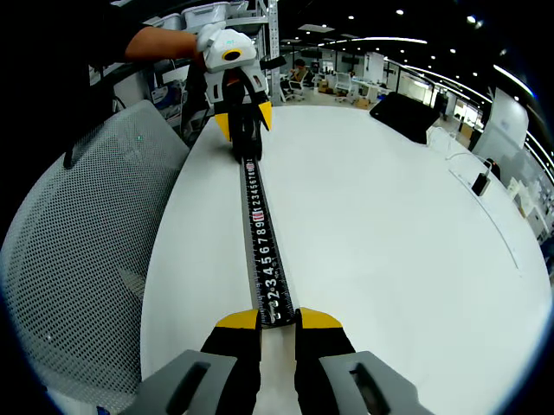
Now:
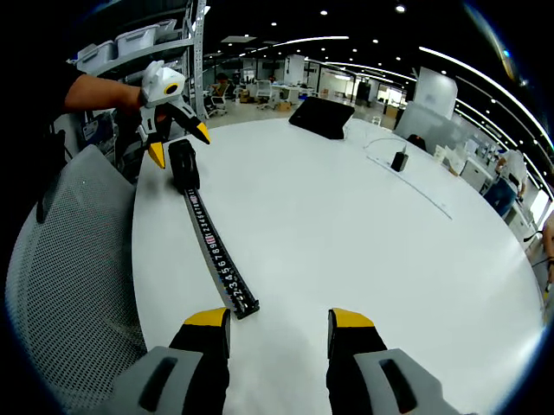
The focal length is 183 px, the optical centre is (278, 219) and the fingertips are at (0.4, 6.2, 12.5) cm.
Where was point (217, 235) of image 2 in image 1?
[268, 212]
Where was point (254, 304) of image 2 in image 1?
[292, 317]
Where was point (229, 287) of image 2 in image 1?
[265, 285]
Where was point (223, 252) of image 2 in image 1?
[270, 235]
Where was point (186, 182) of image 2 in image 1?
[246, 151]
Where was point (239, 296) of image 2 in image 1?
[273, 301]
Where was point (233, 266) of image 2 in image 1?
[277, 257]
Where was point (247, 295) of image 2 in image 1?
[285, 303]
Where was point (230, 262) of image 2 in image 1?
[275, 251]
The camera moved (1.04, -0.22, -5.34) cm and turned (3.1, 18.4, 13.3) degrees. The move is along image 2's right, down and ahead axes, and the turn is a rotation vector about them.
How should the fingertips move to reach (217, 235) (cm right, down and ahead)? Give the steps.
Same point in image 1: (268, 212)
Lens distortion: too large to triangulate
Depth by eye ≈ 22.2 cm
Right of the camera ≈ -7.7 cm
Down from the camera ≈ 2.0 cm
From the fingertips = (right, down, depth) - fingertips = (-7.7, 2.0, 22.2) - (0.4, 6.2, 12.5) = (-8.1, -4.2, 9.7) cm
Is that point where the fingertips would close? no
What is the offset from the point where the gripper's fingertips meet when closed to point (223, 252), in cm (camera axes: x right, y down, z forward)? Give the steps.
Same point in image 1: (270, 235)
Lens distortion: too large to triangulate
Depth by eye ≈ 20.4 cm
Right of the camera ≈ -6.4 cm
Down from the camera ≈ 3.8 cm
From the fingertips = (right, down, depth) - fingertips = (-6.4, 3.8, 20.4) - (0.4, 6.2, 12.5) = (-6.8, -2.4, 7.9) cm
Is that point where the fingertips would close? no
